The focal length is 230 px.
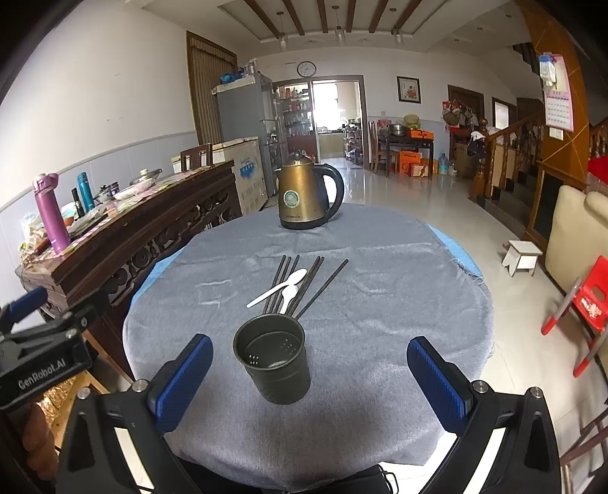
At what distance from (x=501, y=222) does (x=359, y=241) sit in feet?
8.523

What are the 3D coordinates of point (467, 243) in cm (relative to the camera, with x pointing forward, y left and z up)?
(171.1, -140.6, 22.4)

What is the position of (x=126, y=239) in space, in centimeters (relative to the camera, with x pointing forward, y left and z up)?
(48.6, 48.8, 7.9)

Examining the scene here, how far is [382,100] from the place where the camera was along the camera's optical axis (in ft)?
11.665

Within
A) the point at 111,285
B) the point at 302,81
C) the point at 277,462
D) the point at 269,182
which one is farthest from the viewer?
the point at 302,81

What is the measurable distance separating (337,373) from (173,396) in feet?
0.901

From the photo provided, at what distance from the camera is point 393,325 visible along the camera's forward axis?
0.367 m

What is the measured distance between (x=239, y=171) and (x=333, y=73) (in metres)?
3.367

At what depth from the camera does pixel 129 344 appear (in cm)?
35.9

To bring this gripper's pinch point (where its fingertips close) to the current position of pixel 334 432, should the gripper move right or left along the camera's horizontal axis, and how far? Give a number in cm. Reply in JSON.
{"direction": "right", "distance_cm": 3.1}

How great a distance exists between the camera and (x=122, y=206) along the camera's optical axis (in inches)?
22.15

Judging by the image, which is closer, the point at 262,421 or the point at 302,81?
the point at 262,421

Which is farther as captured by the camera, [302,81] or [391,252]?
[302,81]

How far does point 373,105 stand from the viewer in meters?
3.649

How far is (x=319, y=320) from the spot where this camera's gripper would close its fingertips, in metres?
0.276

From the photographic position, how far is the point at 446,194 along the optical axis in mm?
2843

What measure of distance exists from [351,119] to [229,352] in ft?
16.734

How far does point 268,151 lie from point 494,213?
3.042 m

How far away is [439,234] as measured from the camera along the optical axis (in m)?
0.611

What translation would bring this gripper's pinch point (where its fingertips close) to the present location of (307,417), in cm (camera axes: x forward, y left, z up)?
(12.6, 0.2, -15.4)

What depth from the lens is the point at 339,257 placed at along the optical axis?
0.555 m

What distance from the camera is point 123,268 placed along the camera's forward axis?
479mm

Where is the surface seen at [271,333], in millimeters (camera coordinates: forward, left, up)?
(272, 44, -78)

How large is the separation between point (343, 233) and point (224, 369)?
48.5cm

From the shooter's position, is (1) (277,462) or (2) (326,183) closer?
(1) (277,462)

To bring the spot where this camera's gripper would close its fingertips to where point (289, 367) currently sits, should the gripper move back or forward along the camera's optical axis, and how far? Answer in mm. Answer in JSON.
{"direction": "forward", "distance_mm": 98}

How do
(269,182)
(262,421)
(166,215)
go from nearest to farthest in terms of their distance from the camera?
1. (262,421)
2. (166,215)
3. (269,182)
